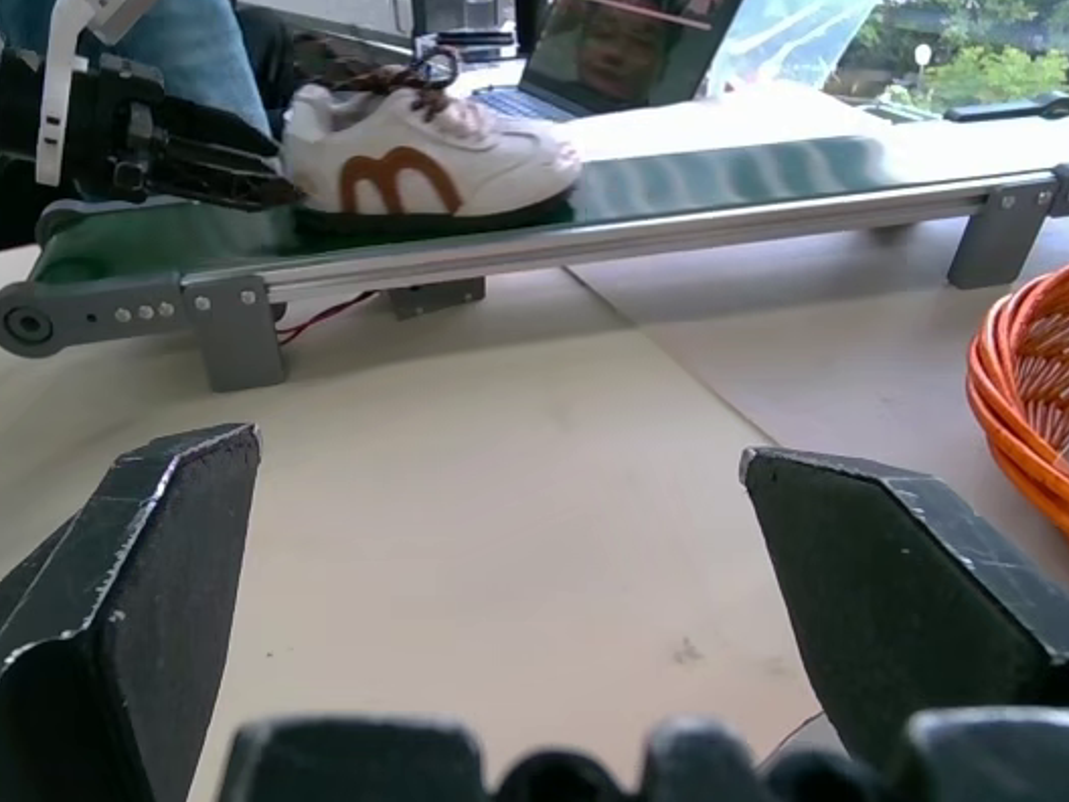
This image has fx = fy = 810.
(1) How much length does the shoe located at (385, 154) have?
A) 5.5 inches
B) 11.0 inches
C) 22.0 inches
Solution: A) 5.5 inches
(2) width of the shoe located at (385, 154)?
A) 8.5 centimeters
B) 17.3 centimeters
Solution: A) 8.5 centimeters
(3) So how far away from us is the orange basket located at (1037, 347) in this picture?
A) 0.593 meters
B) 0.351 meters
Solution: B) 0.351 meters
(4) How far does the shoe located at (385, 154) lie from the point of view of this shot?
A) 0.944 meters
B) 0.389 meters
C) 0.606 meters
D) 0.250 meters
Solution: B) 0.389 meters
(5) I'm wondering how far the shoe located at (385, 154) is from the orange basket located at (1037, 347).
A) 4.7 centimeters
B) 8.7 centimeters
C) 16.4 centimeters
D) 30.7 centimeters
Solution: D) 30.7 centimeters
